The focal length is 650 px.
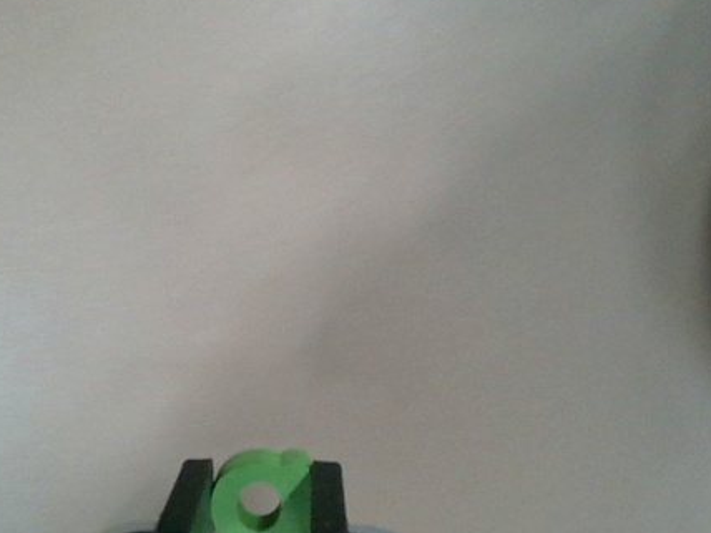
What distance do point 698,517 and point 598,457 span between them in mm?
45

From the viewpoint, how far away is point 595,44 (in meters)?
0.221

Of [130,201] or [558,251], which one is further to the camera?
[558,251]

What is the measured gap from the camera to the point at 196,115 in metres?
0.198

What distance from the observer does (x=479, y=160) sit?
216mm

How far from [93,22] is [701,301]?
0.733 ft

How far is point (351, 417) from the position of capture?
214mm

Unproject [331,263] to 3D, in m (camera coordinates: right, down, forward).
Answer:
(-0.008, -0.001, 0.209)

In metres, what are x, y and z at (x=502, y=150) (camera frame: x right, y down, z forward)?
(0.048, -0.038, 0.217)

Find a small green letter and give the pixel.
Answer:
(263,512)

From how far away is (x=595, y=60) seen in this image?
0.221 m

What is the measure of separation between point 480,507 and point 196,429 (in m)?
0.101

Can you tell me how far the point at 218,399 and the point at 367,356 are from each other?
0.051 metres

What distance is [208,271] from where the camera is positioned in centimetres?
20.2

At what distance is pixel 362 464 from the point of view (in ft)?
0.708

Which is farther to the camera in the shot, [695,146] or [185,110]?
[695,146]

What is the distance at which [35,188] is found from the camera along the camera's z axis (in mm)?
191
